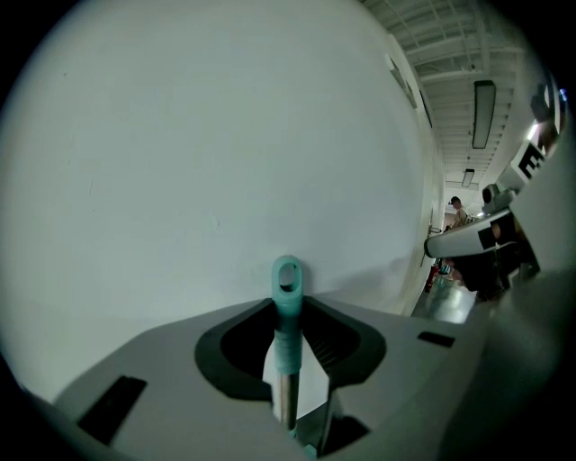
Work out how far the surface at x=237, y=282 is from the camera's viewpoint. Measure in centimeters. Just the number.
8.2
Give me the depth of the white wall at x=225, y=162. Measure in centimeters. Just the number.
6.7
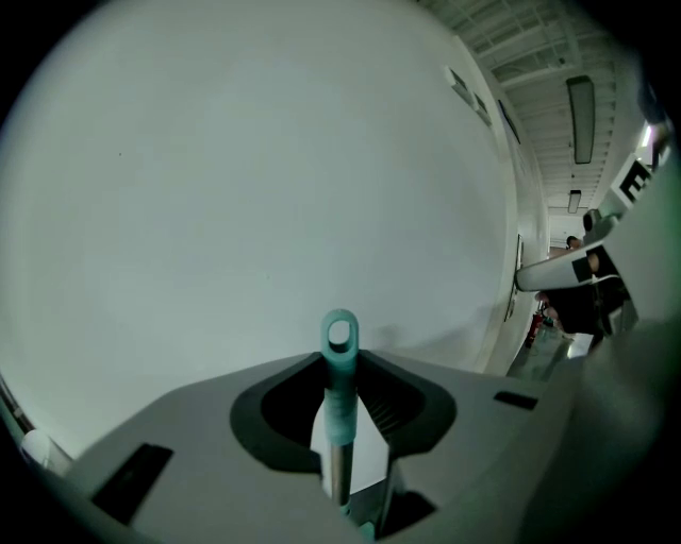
Work out how far the plain white wall at x=266, y=180 is from the camera's viewpoint. Measure in centimeters. Just the number.
11.2
Give me the depth of the surface at x=445, y=182. Measure in centimeters. Just the number.
19.4
